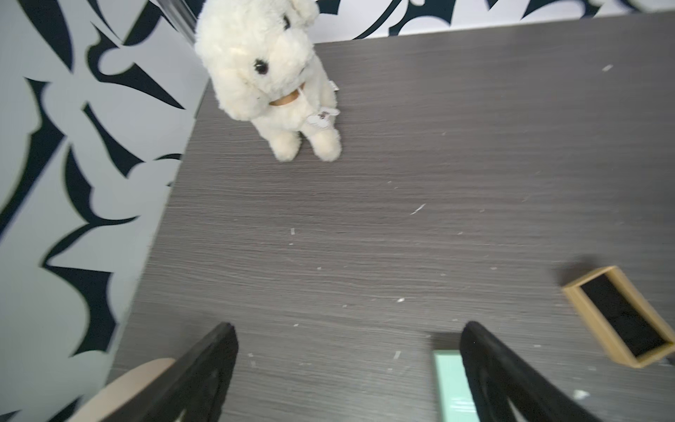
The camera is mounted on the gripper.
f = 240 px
Measured against the white plush dog located at (254, 47), does the tan box located at (596, 304) sit left or right in the frame?
Options: right | left
right
To get the tan box located at (596, 304) onto the white plush dog located at (254, 47), is the required image direction down or up?
Options: up | down
up
Would the fingertips overshoot the tan box located at (596, 304) if the gripper advanced 5cm?
Options: Yes | No
No
i'm wondering: would 36cm forward take the fingertips past the white plush dog located at (254, 47)?
Options: Yes | No
Yes
